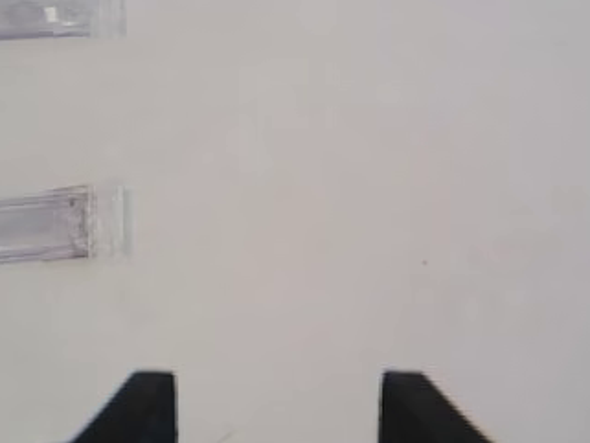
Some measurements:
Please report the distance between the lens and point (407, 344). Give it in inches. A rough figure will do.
14 in

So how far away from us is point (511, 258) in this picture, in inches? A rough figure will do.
16 in

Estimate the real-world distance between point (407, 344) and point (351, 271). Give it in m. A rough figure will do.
0.04 m

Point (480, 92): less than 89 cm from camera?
yes

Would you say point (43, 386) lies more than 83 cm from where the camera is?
no

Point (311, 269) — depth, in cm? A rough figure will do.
39 cm

